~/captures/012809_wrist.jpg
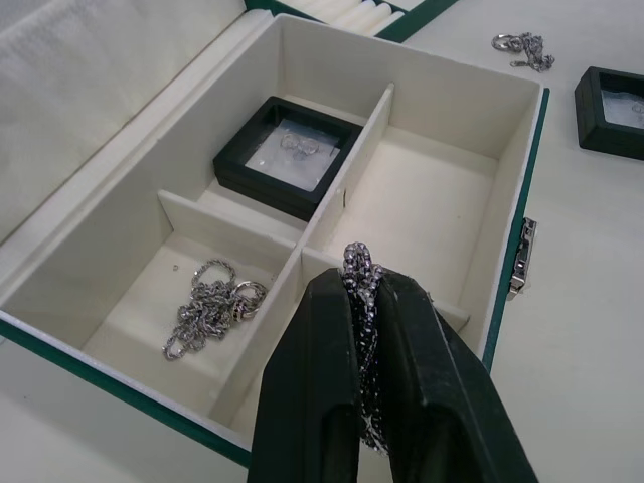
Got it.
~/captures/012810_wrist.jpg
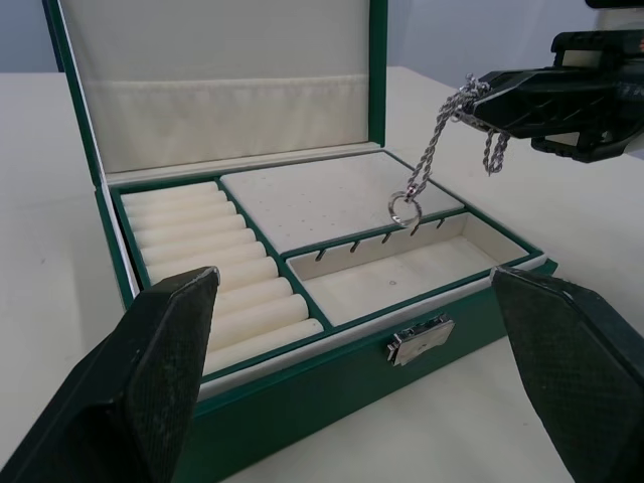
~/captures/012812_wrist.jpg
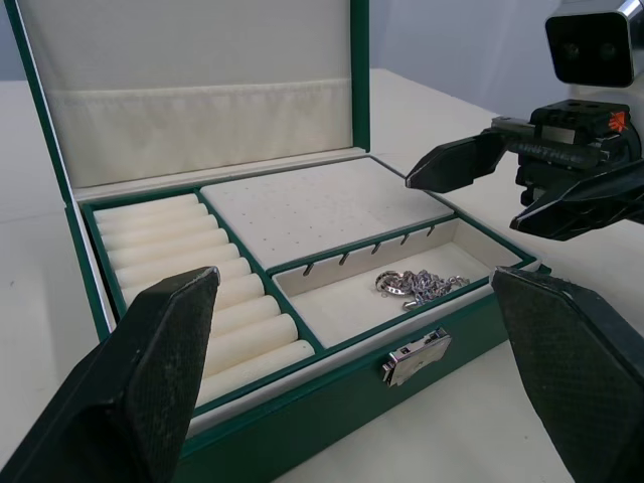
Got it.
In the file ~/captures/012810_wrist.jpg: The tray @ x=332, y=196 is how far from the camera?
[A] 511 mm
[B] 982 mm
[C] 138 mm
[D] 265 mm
D
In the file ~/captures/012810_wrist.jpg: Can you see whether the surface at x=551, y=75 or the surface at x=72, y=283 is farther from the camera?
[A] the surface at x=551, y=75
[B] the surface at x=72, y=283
B
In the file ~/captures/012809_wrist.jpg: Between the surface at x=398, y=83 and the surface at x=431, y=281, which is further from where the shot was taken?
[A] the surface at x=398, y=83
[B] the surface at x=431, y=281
A
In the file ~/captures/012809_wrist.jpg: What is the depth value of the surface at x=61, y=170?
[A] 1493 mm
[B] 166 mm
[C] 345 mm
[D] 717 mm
B
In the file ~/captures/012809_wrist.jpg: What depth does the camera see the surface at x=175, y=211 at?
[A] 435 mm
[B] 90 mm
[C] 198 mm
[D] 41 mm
C
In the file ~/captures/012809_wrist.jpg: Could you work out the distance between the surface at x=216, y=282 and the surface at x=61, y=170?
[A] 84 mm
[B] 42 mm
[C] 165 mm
A
